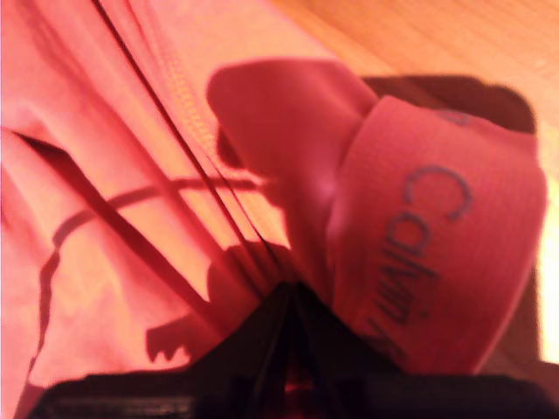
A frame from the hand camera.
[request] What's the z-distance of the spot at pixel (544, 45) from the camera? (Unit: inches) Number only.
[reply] 4.3
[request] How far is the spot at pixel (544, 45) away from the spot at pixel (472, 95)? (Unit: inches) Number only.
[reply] 0.9
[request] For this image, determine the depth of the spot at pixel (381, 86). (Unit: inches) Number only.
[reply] 4.9
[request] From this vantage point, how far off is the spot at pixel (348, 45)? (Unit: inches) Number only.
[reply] 5.0
